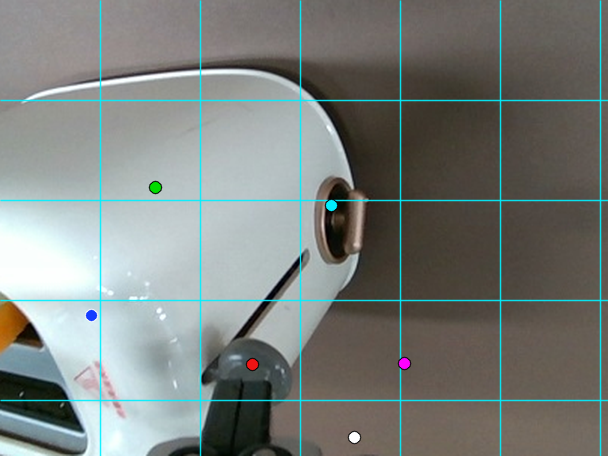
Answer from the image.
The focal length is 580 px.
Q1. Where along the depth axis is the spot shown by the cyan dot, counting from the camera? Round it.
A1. about 0.26 m

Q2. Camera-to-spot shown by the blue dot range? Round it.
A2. about 0.17 m

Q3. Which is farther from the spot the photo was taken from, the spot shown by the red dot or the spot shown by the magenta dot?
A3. the spot shown by the magenta dot

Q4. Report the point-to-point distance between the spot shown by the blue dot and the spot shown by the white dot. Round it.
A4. about 0.27 m

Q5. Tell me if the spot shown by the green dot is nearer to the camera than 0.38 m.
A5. yes

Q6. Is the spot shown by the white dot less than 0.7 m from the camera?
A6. yes

